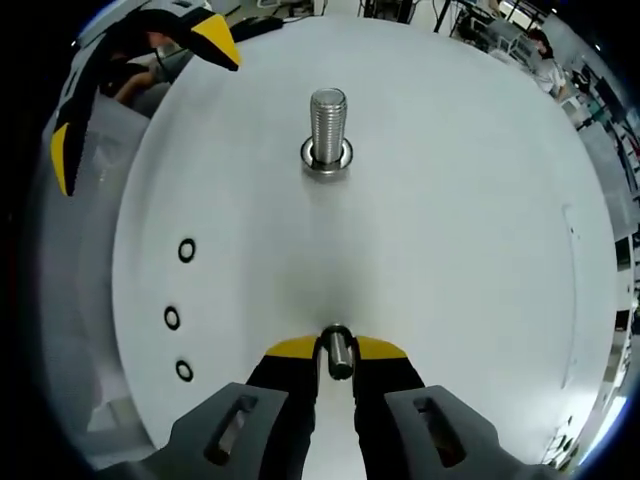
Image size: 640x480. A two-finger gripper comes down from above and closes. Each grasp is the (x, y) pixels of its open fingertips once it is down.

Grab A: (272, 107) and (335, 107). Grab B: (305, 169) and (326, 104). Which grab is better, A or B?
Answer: B

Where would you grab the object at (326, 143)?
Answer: [[294, 134], [362, 140]]

